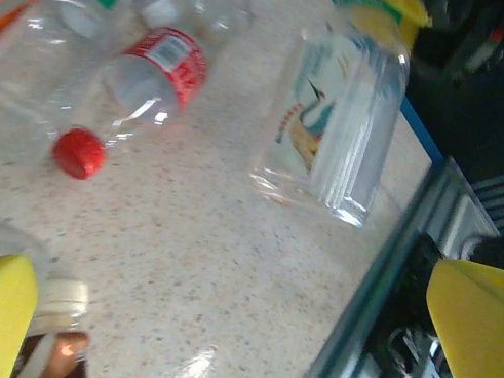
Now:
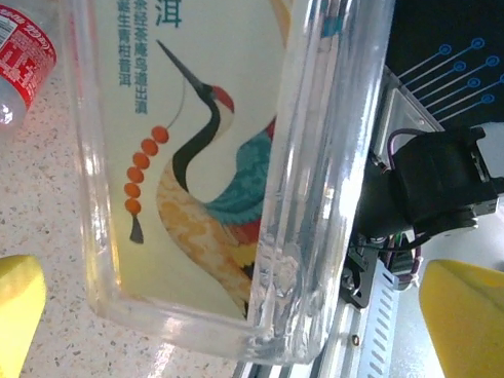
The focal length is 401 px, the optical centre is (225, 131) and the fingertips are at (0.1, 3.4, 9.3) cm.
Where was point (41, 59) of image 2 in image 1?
[197, 80]
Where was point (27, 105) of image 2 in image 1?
[178, 113]
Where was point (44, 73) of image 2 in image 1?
[195, 93]
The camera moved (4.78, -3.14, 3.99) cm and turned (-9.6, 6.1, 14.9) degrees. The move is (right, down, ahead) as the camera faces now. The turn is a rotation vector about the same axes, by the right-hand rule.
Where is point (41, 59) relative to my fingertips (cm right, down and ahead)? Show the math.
In image 1: (197, 80)
Lens distortion: small
Corrected for the turn = (197, 80) rotated by (9.6, -6.1, -14.9) degrees = (130, 24)
Shift in x = 130 − 41 = 89 px
Pixels from centre = 130 − 225 = -95 px
Depth = (focal length × move right − pixels from centre × move ahead) / shift = (401 × 4.78 − (-95) × 3.99) / 89 = (1916.78 − (-379.05)) / 89 = 2295.83 / 89 = 25.8 cm
Right of the camera = (x − centre x) × depth / focal length = (41 − 225) × 25.8 / 401 = -11.8 cm
Down from the camera = (y − centre y) × depth / focal length = (59 − 131) × 25.8 / 401 = -4.6 cm
Offset = (right, down, depth) − fingertips = (-11.8, -4.6, 25.8) − (0.1, 3.4, 9.3) = (-11.9, -8.0, 16.5) cm
Between the fingers? no
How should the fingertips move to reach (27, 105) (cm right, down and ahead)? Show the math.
In image 1: (178, 113)
Lens distortion: small
Corrected for the turn = (178, 113) rotated by (9.6, -6.1, -14.9) degrees = (121, 63)
Shift in x = 121 − 27 = 94 px
Pixels from centre = 121 − 225 = -104 px
Depth = (focal length × move right − pixels from centre × move ahead) / shift = (401 × 4.78 − (-104) × 3.99) / 94 = (1916.78 − (-414.96)) / 94 = 2331.74 / 94 = 24.8 cm
Right of the camera = (x − centre x) × depth / focal length = (27 − 225) × 24.8 / 401 = -12.2 cm
Down from the camera = (y − centre y) × depth / focal length = (105 − 131) × 24.8 / 401 = -1.6 cm
Offset = (right, down, depth) − fingertips = (-12.2, -1.6, 24.8) − (0.1, 3.4, 9.3) = (-12.3, -5.0, 15.5) cm
Between the fingers? no
